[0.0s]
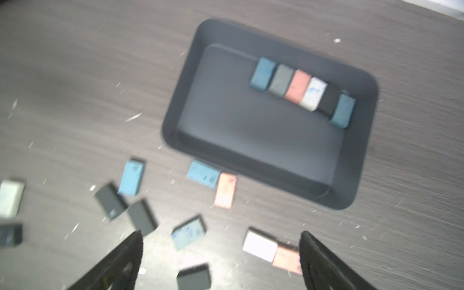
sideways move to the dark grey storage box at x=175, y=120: left 7.8 cm
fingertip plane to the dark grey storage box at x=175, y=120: 17.6 cm
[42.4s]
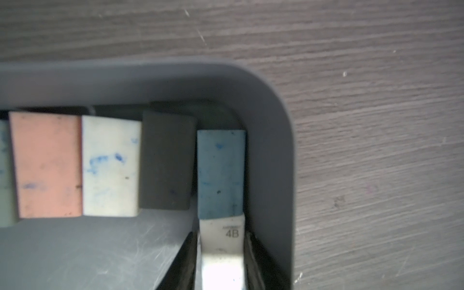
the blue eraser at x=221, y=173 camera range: 8.8 cm
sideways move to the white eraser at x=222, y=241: left 0.2 cm
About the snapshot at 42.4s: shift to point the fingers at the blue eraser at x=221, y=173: left 0.3 cm, then up 3.6 cm
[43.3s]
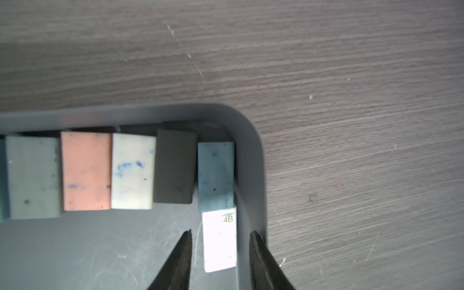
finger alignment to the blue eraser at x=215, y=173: left 0.7 cm, then up 2.4 cm
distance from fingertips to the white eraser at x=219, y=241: 2.4 cm
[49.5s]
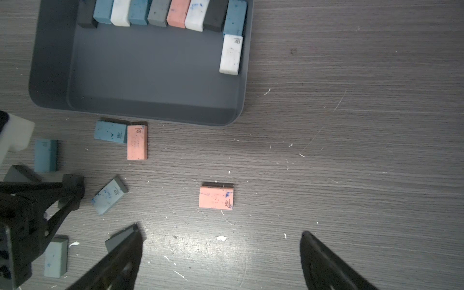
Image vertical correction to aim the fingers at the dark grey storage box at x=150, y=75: up
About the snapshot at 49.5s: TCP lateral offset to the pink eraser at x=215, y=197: left 1.4 cm
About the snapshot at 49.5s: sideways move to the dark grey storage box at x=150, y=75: left 10.9 cm
